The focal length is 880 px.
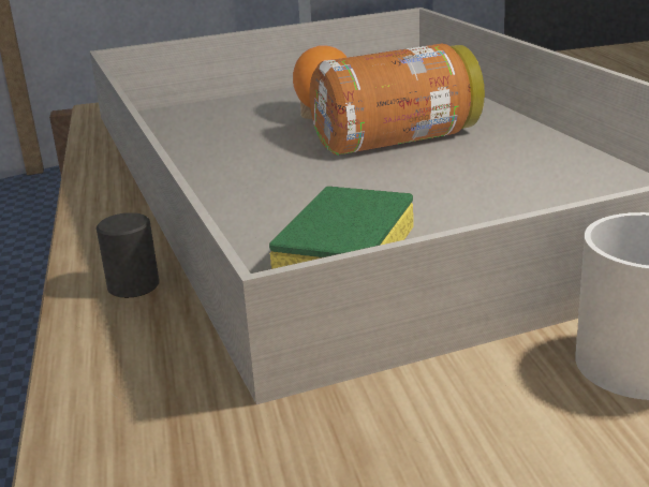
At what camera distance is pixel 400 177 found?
755 millimetres

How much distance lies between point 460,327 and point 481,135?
0.381 m

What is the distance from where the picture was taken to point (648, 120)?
0.718 m

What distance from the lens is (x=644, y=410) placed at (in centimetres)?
44.6

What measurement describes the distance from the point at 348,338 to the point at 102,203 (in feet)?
1.150

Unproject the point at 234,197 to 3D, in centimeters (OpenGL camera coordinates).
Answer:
(-7.5, 3.8, -73.4)

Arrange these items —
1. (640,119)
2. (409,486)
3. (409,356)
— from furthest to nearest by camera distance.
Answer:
1. (640,119)
2. (409,356)
3. (409,486)

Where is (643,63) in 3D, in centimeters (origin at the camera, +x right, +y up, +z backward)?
(38.6, 21.8, -106.0)

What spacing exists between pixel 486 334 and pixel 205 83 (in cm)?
59.5

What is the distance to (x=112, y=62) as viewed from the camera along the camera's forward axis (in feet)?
3.144

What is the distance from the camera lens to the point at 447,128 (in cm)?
81.7

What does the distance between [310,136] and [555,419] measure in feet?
1.597

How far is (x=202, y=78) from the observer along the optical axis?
1.001 m

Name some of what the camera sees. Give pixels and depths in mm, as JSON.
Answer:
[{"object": "cylinder", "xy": [128, 254], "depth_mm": 575}, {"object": "sponge", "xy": [342, 224], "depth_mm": 602}, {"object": "jar", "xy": [395, 97], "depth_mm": 777}]

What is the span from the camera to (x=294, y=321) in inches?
18.06

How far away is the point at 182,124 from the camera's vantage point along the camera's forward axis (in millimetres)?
931

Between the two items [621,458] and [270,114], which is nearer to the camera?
[621,458]

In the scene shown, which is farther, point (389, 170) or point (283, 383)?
point (389, 170)
